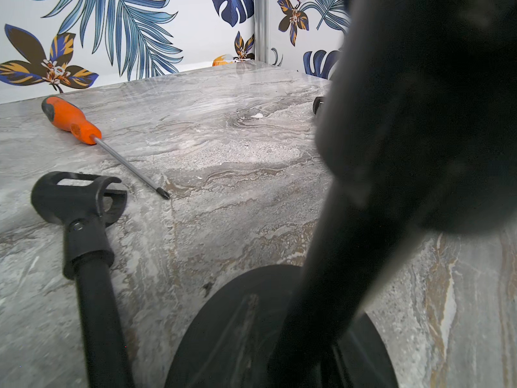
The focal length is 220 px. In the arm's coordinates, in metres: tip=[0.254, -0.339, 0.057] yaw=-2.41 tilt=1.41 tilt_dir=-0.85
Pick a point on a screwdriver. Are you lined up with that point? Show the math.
Screwdriver: pixel (64, 115)
Going straight down, the gripper lands at: (287, 306)
Offset right in the picture ≈ -0.271 m
Offset up in the picture ≈ 0.212 m
Picture right, in the arm's axes = (cos(yaw), sin(yaw)) = (cos(-2.41), sin(-2.41)) = (-0.744, -0.668)
Picture up, in the arm's axes = (-sin(yaw), cos(yaw)) = (0.668, -0.744)
Move = offset right × picture right + offset up × picture up = -0.271 × (-0.744, -0.668) + 0.212 × (0.668, -0.744) = (0.343, 0.023) m
New position = tip + move = (0.254, -0.339) + (0.343, 0.023) = (0.597, -0.316) m
Distance to move = √(0.343² + 0.023²) = 0.344 m
Lined up (within 0.02 m)? 0.344 ≥ 0.02, so no
